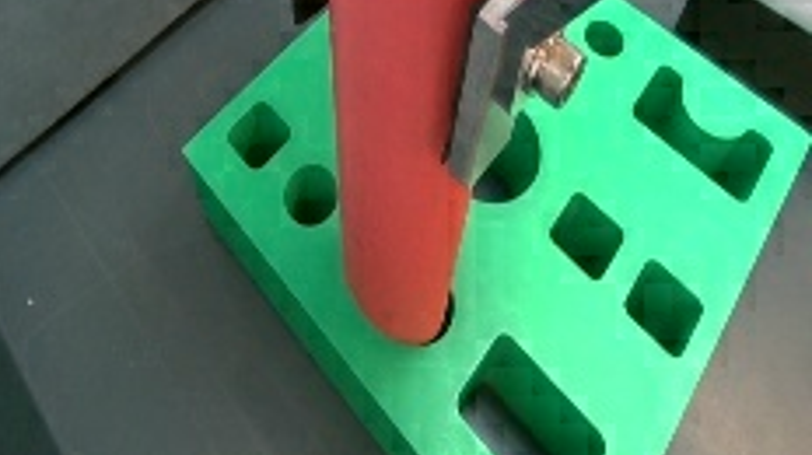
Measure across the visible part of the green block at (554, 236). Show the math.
Real size ~ 24.0 cm
Edge pixels: (347, 397), (743, 91)
Apparent size = sqrt((743 - 347)**2 + (397 - 91)**2) = 500 px
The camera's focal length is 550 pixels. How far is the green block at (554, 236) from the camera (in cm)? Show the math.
Depth = focal length * real size / apparent size = 550 * 24.0 / 500 = 26.4 cm
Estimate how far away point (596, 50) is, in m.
0.33
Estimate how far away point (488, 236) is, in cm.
25.6
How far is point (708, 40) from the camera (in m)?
0.36
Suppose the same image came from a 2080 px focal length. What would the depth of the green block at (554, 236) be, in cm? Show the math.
Depth = focal length * real size / apparent size = 2080 * 24.0 / 500 = 99.8 cm
